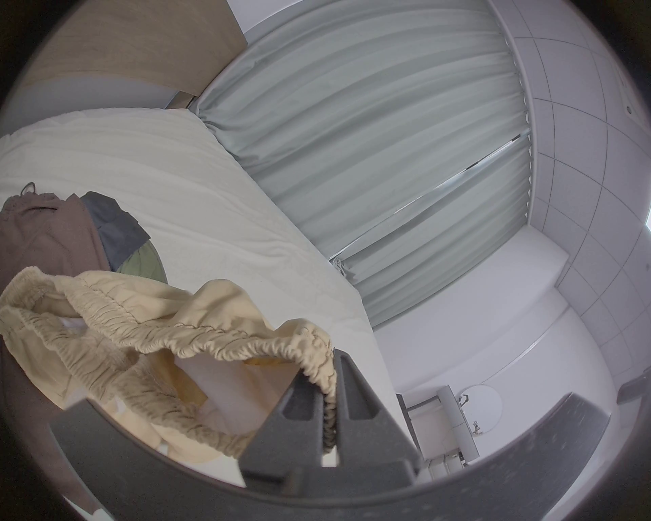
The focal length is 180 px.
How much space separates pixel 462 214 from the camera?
4.309ft

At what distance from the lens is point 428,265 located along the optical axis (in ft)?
5.455

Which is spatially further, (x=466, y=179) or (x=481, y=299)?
(x=481, y=299)

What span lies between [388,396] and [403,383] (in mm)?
1361

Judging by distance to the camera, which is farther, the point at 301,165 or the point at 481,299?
the point at 481,299

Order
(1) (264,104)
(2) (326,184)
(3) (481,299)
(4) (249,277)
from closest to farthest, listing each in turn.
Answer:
(4) (249,277) → (1) (264,104) → (2) (326,184) → (3) (481,299)

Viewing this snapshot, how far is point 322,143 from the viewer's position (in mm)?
927

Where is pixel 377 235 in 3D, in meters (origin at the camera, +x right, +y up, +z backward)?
(0.419, 0.201, -1.369)

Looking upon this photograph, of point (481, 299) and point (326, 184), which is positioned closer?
point (326, 184)

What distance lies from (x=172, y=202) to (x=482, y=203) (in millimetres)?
2147

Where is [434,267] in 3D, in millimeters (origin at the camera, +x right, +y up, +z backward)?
(1155, -75, -1678)

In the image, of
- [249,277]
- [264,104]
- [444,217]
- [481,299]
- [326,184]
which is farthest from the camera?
[481,299]

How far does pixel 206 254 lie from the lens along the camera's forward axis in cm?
38.3

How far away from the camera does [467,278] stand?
1846mm

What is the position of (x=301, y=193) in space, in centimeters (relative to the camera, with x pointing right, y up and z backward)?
(-15.4, 43.9, -109.6)

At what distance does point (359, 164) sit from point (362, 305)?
3.823 ft

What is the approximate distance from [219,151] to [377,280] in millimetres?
1642

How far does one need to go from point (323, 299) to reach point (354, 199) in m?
0.711

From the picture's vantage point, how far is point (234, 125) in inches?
29.81

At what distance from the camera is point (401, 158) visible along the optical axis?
40.04 inches

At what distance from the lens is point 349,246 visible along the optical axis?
4.661 feet

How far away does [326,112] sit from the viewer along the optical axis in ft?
2.610

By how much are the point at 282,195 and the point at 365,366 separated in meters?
1.127
